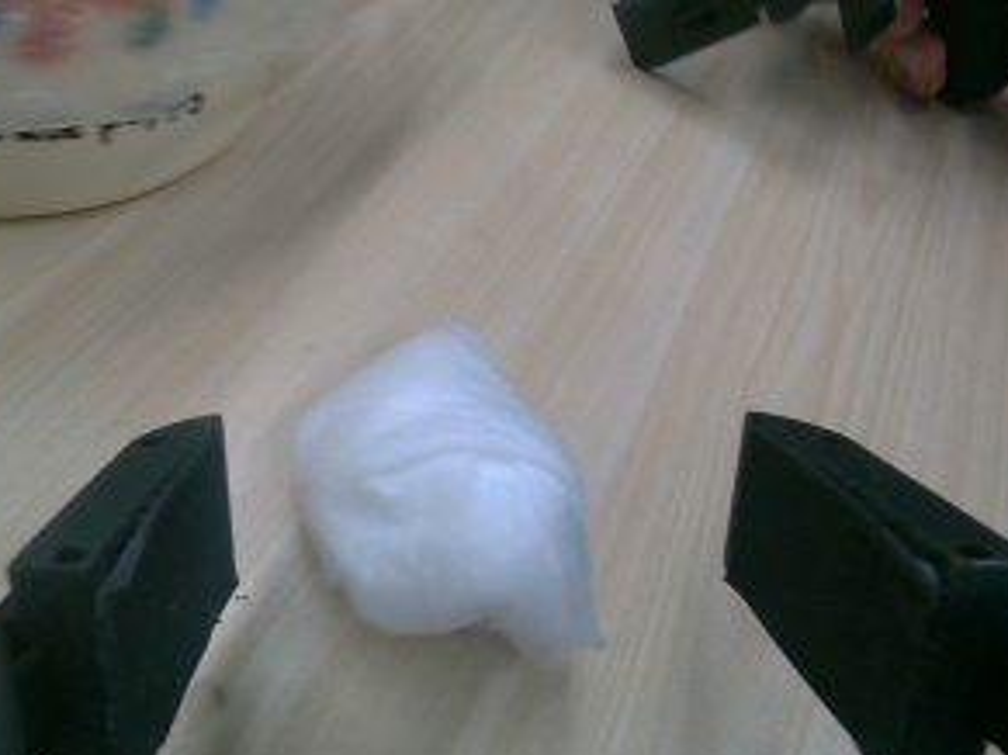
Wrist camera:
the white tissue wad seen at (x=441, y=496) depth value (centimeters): 11.4
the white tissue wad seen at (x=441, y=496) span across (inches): 1.6
